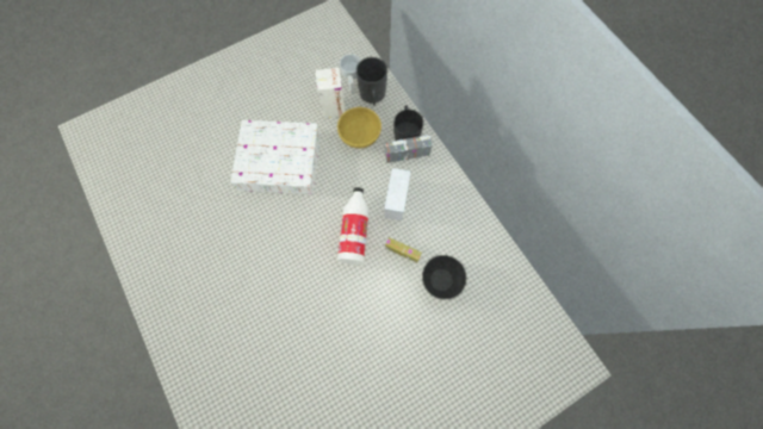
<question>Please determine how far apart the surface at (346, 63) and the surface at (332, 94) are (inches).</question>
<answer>8.7</answer>
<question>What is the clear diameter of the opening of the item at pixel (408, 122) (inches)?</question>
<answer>3.3</answer>
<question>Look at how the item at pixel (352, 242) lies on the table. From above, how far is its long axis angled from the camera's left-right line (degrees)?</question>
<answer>85</answer>
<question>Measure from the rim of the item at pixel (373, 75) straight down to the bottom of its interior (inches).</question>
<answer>4.0</answer>
